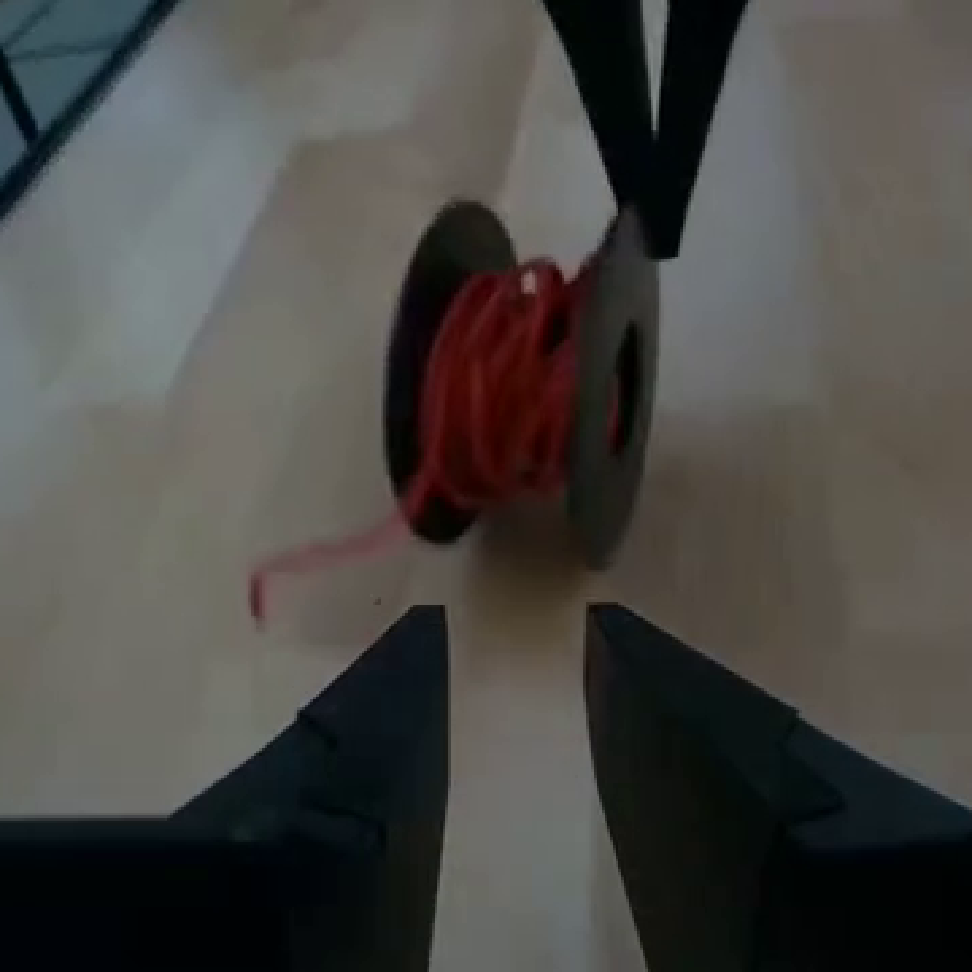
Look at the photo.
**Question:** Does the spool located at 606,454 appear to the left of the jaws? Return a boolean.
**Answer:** false

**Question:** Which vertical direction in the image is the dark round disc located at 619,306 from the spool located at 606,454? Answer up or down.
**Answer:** up

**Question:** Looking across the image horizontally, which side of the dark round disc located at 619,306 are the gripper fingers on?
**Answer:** left

